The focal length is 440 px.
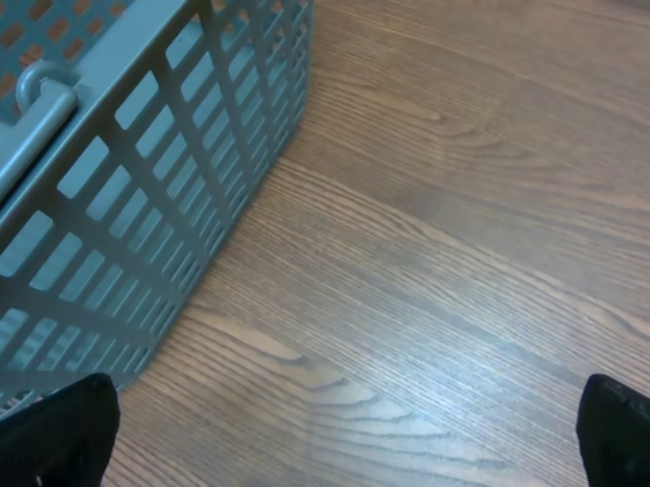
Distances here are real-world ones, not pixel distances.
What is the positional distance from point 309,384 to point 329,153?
8.79 inches

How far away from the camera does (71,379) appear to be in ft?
0.834

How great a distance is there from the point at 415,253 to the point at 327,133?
0.508 feet

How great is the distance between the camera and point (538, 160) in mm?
436

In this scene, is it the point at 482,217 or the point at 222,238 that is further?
the point at 482,217

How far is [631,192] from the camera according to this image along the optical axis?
420 mm

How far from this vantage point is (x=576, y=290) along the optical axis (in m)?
0.387

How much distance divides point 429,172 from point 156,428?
0.335 m

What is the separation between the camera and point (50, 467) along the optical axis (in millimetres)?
79

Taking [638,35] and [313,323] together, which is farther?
[638,35]

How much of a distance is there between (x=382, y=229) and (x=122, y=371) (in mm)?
245

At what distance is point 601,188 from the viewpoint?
423mm

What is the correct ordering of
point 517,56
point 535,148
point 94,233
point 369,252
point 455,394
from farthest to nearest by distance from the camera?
point 517,56
point 535,148
point 369,252
point 455,394
point 94,233

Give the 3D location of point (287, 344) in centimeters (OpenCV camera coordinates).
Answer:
(-3.2, 8.6, 37.9)

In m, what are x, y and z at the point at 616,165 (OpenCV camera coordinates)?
(0.295, -0.079, 0.431)

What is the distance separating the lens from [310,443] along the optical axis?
35.1cm

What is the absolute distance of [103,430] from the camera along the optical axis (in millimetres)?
93
